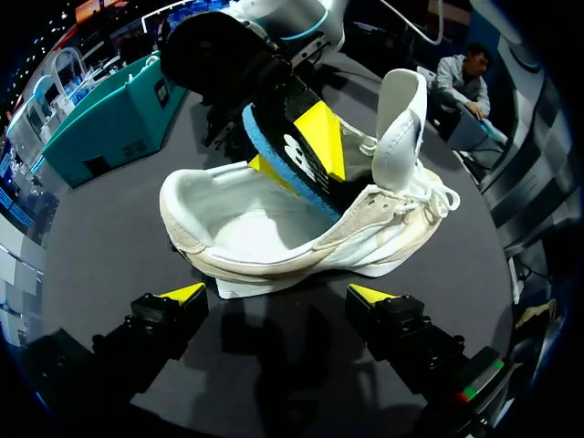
Input: Does the tongue located at (401, 119) fall at a range of less than 200 mm from the camera? (Y/N)
Output: Y
Input: Checking: how far is pixel (432, 268) from the tongue located at (401, 119)? In mm, please.
Output: I'd say 205 mm.
Input: How far is pixel (353, 95) located from pixel (231, 119)? In mm, please.
Output: It comes to 376 mm.
Input: What's the spatial distance between pixel (361, 114) and pixel (214, 372)? In mm, please.
Output: 460 mm or so.
Input: Depth estimate for pixel (432, 268), please. In mm, please.
Output: 182 mm from the camera.
Input: For this image, determine the depth of pixel (214, 372). In mm, please.
Output: Maybe 132 mm.
